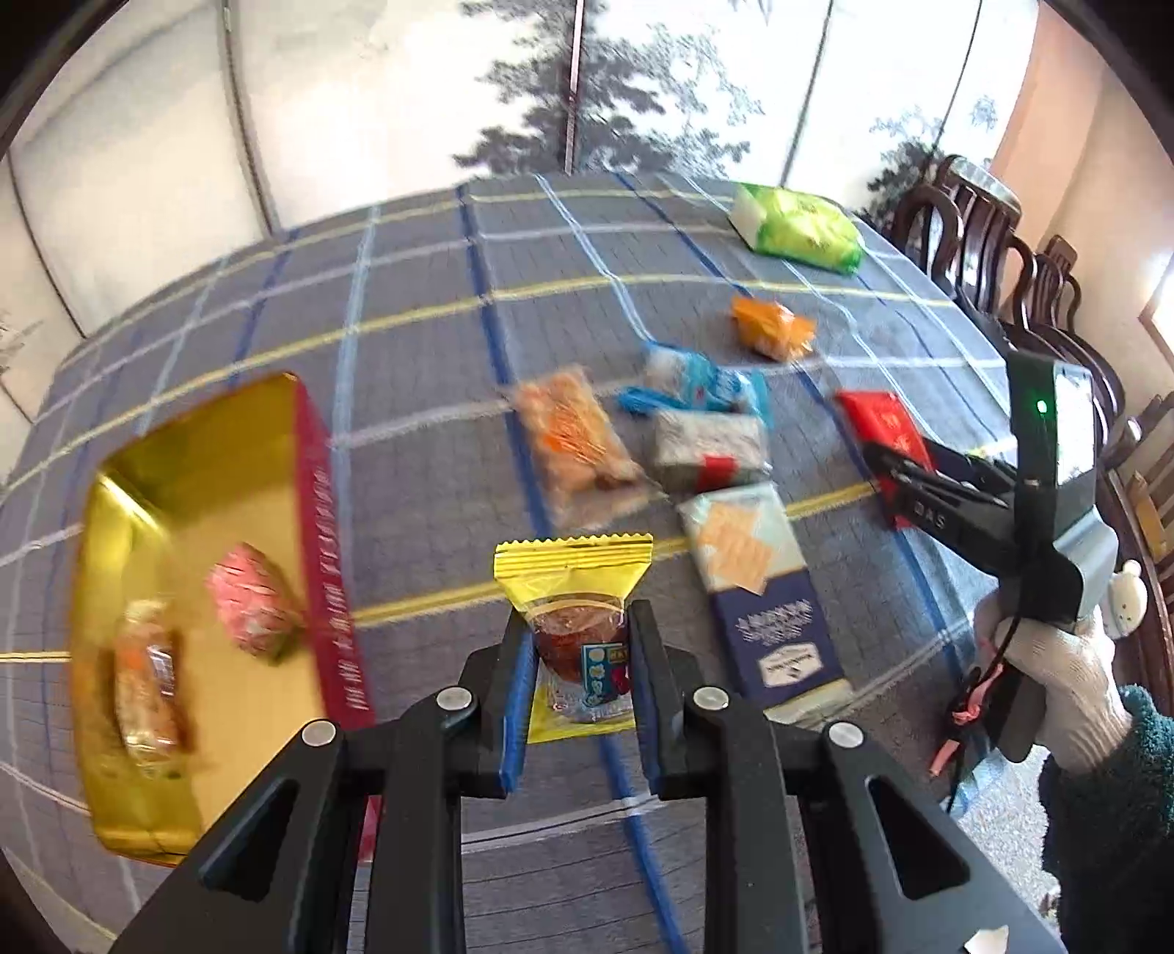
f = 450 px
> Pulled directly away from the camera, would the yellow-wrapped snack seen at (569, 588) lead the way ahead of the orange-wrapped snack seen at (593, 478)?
No.
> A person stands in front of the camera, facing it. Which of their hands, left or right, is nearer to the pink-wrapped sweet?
Right.
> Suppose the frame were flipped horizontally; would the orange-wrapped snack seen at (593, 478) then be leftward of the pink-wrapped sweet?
Yes.
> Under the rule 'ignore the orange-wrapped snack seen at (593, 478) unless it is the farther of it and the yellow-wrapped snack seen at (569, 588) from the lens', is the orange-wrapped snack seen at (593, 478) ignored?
No.
